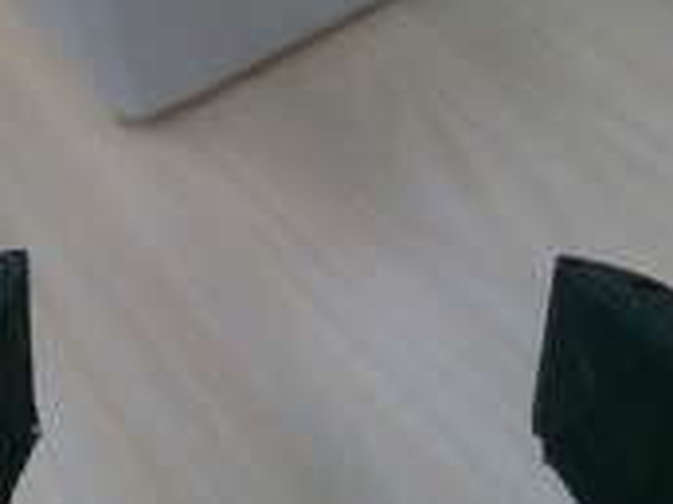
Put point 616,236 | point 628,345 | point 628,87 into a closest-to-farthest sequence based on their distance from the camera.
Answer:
point 628,345, point 616,236, point 628,87

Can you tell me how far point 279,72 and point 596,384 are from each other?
191 mm

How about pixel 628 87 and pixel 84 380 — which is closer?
pixel 84 380

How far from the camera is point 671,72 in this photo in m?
0.270

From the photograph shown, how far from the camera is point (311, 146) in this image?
25.3cm

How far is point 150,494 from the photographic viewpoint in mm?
199

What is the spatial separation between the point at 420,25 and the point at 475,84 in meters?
0.029

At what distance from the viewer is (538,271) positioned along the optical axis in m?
0.234

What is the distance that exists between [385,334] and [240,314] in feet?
0.124

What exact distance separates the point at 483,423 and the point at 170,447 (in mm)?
76

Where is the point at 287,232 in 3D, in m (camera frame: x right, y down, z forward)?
(-0.014, -0.005, 0.237)

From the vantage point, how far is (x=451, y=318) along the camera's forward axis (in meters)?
0.226

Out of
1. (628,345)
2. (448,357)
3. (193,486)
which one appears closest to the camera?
(628,345)

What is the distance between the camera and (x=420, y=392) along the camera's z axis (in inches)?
8.47

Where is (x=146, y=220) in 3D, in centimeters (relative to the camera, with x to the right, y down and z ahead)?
(-5.4, -0.9, 23.8)

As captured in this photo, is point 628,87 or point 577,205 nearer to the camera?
point 577,205

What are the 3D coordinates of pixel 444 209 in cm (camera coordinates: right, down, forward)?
(2.9, -1.2, 24.3)

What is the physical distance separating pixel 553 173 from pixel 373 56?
0.066 metres

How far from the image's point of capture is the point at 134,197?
0.242 metres

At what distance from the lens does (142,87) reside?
234mm

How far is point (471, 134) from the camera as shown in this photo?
0.256 metres

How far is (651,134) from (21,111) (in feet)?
0.615

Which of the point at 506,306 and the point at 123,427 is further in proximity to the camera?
the point at 506,306
